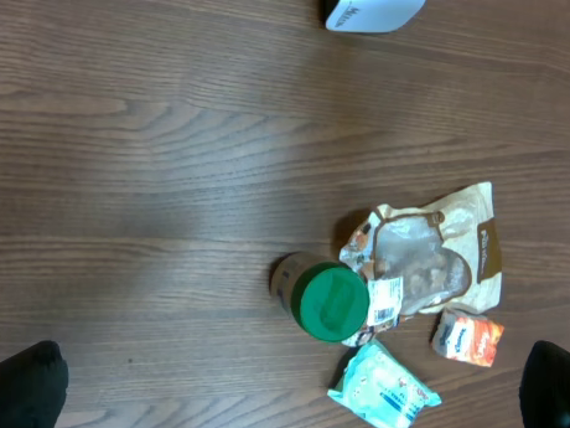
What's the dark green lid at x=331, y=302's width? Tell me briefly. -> Just about 2.6 inches.
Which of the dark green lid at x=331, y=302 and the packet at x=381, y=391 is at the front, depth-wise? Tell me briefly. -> Closer: the dark green lid
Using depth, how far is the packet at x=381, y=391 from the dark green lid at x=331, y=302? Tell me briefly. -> Roughly 6.5 inches.
